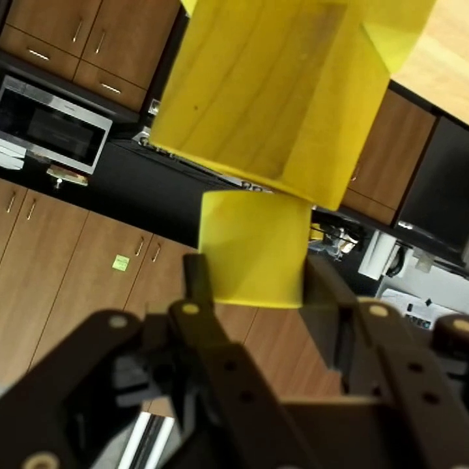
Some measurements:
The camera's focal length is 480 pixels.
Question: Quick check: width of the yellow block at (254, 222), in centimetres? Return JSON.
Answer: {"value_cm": 3.6}

